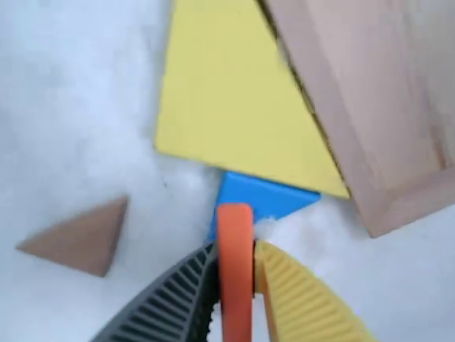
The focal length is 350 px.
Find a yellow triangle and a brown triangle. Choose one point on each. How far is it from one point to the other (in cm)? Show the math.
Yellow triangle: at (229, 103), depth ≈ 11.0 cm
Brown triangle: at (79, 237), depth ≈ 13.0 cm
Offset across the image ≈ 7.1 cm
Depth offset = 13.0 - 11.0 = 2.0 cm
Straight-line distance = √(offset across the image² + depth offset²) = √(7.1² + 2.0²) = 7.4 cm
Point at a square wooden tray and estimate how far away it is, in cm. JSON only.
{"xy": [346, 150], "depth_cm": 11.7}
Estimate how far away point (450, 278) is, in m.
0.146
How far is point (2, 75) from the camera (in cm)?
11.6
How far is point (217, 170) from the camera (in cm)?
12.9
